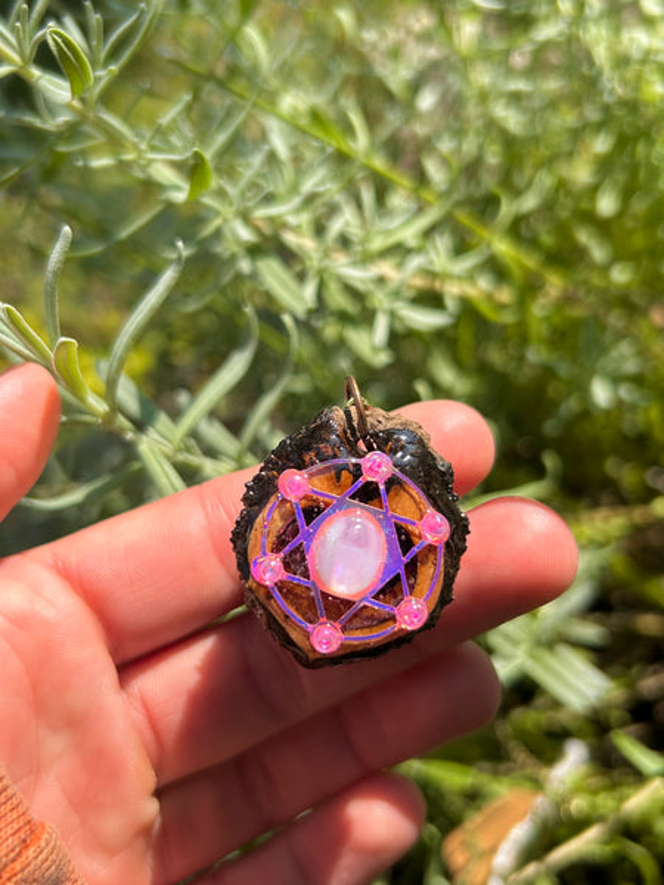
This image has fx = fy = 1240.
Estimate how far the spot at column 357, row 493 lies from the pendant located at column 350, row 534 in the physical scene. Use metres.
about 0.013 meters
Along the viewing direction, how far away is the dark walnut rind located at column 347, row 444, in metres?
about 0.195 meters
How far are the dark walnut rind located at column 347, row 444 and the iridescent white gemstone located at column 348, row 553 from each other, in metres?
about 0.021 meters
